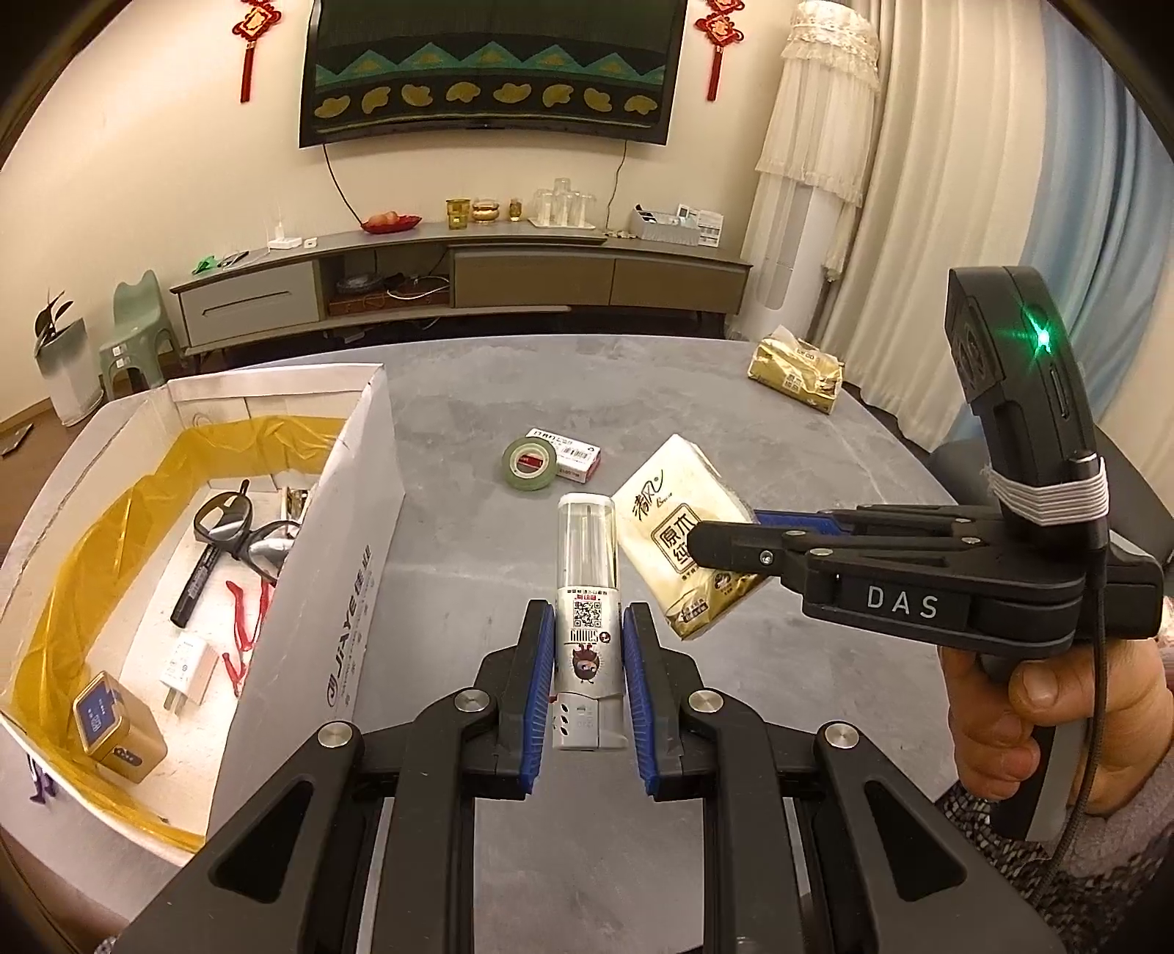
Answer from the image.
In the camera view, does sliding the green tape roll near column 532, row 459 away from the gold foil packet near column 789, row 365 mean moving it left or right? left
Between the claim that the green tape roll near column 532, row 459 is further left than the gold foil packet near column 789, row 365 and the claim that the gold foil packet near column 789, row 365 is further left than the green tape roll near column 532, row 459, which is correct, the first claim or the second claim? the first claim
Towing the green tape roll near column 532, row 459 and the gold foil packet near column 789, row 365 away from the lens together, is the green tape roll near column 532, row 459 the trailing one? yes
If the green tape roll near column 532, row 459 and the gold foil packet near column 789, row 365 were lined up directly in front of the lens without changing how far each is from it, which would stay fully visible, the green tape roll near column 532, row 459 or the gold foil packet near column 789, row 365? the green tape roll
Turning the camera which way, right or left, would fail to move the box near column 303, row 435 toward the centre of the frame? right
